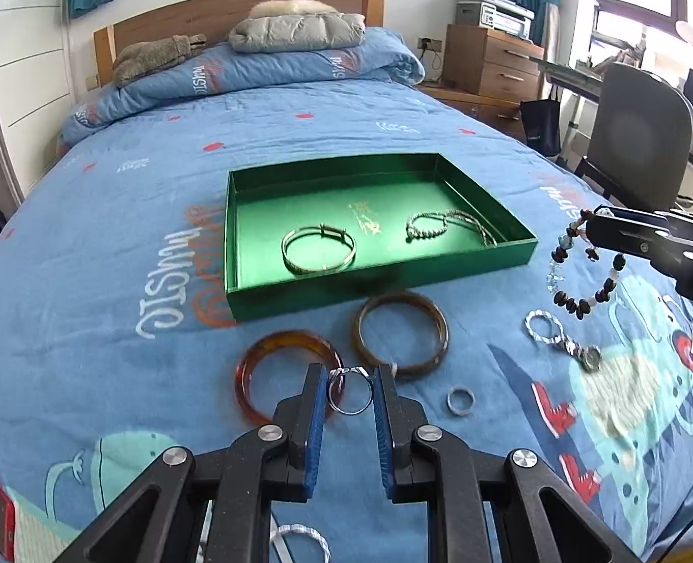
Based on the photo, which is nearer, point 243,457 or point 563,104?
point 243,457

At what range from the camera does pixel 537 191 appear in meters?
0.437

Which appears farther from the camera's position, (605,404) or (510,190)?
(510,190)

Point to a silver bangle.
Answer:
(318, 250)

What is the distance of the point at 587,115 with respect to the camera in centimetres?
126.3

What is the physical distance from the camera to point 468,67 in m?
1.391

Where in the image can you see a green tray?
(251, 229)

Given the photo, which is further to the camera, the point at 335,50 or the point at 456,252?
the point at 335,50

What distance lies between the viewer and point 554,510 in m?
0.047

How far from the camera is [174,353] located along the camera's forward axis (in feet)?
0.705

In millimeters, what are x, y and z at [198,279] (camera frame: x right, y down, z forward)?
(-137, -2, 269)

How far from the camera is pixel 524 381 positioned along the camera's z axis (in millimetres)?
204

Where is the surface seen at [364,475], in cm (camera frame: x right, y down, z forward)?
(1.1, 11.8, 16.5)

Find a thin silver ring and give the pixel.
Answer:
(350, 392)

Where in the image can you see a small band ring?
[461, 400]

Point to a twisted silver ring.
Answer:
(299, 552)

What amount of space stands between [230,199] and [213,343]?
17.3 centimetres

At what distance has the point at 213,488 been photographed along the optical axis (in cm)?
6.2

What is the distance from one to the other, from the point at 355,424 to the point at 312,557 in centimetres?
9.3

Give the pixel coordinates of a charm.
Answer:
[561, 333]

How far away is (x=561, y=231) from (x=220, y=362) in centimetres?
43.4

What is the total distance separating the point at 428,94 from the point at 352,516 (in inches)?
66.95

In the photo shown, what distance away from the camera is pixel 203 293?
10.14 inches
